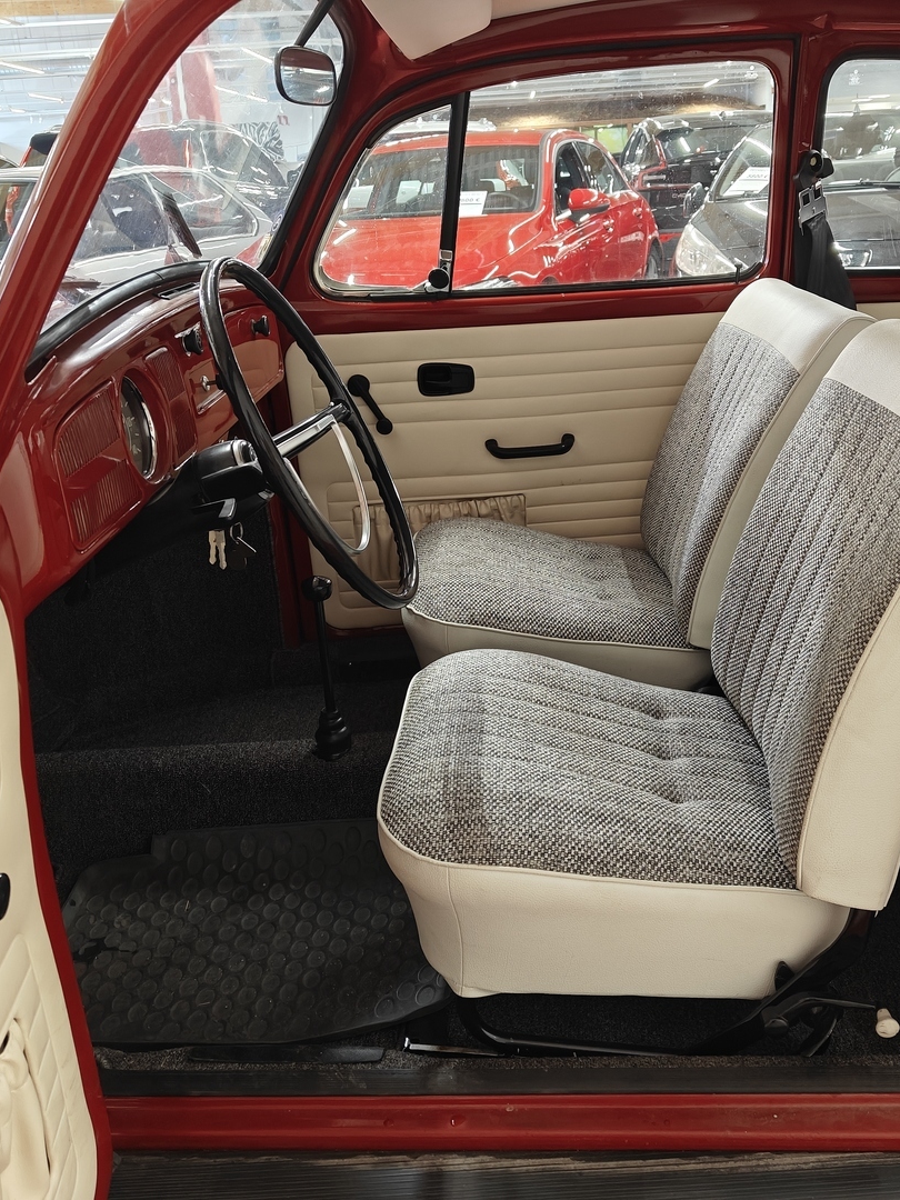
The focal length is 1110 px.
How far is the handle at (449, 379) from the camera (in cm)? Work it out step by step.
Edge pixels: (416, 378), (475, 378)
Real span ≈ 10.8 cm
Span in pixels = 475 - 416 = 59 px
Distance = focal length * real span / span in pixels = 1110 * 10.8 / 59 = 203.2 cm
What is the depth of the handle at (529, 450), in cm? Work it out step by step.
Edge pixels: (486, 448), (574, 442)
Real span ≈ 16.6 cm
Span in pixels = sqrt((574 - 486)^2 + (448 - 442)^2) = 88 px
Distance = focal length * real span / span in pixels = 1110 * 16.6 / 88 = 209.4 cm
